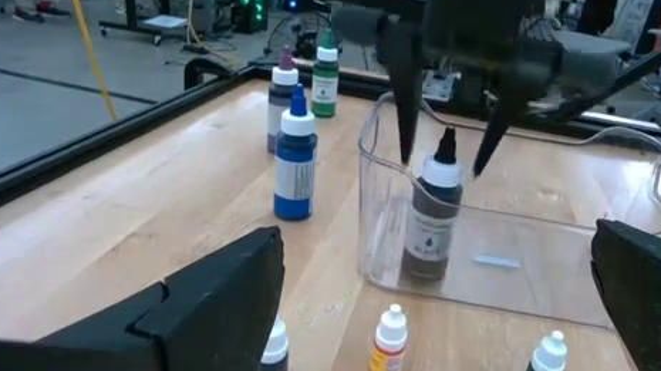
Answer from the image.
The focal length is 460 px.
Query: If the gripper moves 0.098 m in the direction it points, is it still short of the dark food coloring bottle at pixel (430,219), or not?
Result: Yes
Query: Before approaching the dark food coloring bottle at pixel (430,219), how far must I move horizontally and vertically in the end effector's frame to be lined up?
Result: Right 0.015 m; down 0.096 m
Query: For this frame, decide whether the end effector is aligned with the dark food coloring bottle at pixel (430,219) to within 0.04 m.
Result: No
